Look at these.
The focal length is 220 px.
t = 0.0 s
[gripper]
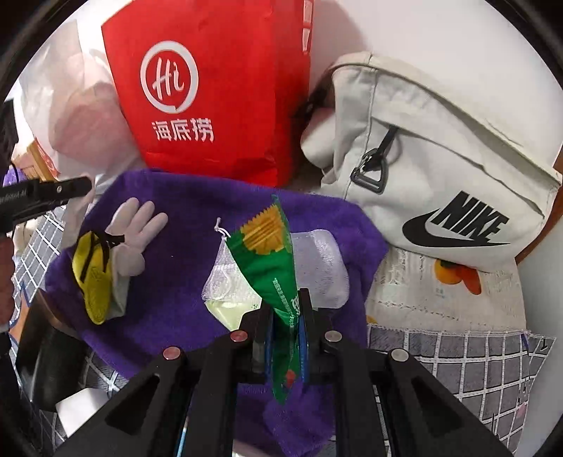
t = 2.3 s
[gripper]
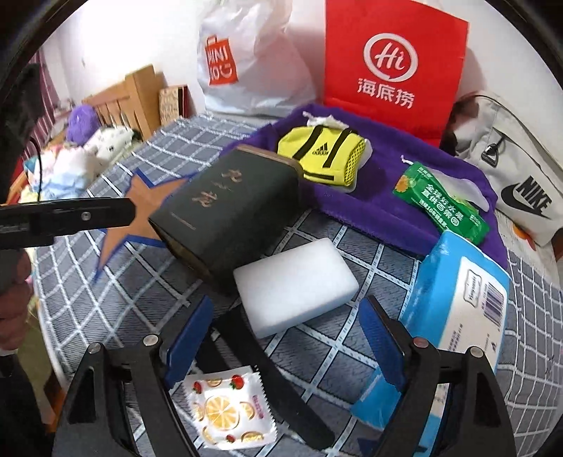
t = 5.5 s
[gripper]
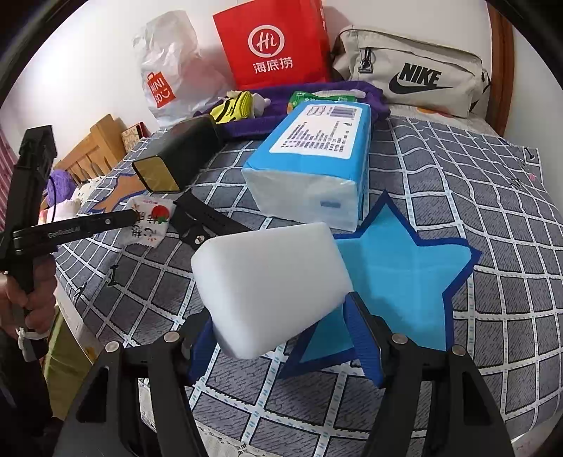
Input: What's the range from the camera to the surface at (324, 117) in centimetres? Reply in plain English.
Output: Around 18.8 centimeters.
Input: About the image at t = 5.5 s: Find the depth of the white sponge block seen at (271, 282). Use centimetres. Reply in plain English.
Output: Roughly 10.1 centimeters.
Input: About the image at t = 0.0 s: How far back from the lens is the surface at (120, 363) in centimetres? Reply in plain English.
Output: 12.6 centimeters.
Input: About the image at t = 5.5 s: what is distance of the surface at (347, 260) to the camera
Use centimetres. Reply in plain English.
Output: I'd say 15.5 centimeters.
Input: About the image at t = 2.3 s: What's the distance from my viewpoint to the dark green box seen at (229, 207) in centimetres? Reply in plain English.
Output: Its depth is about 14.9 centimeters.
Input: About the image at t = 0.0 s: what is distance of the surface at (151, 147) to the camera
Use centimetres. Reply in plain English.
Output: I'd say 23.6 centimeters.
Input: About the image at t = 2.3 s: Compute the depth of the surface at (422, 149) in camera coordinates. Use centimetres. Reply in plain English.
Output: Close to 27.6 centimeters.
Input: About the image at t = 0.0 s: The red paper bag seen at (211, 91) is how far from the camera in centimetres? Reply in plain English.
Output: Depth: 15.6 centimeters.
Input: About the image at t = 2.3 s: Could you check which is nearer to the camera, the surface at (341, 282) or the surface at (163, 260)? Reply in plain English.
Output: The surface at (341, 282) sits closer.
